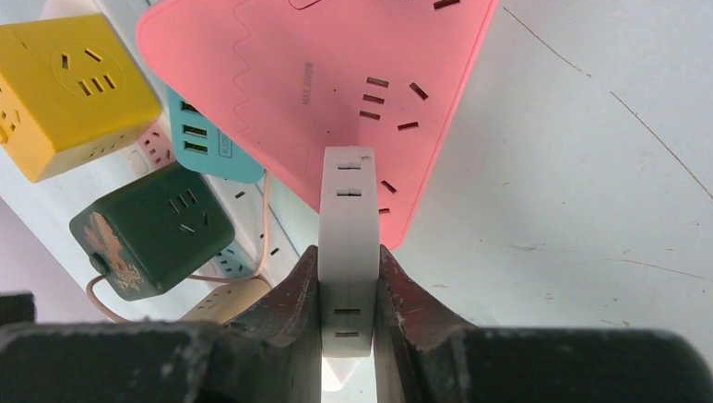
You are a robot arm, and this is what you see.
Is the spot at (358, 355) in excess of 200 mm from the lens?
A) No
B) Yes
A
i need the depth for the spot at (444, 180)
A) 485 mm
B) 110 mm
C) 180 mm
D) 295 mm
C
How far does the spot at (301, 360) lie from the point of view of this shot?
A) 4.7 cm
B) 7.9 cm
B
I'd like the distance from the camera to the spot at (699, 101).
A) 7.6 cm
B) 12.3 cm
B
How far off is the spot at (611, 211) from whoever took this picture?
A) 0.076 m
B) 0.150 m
B
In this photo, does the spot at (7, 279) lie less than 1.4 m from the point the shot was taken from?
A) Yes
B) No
A
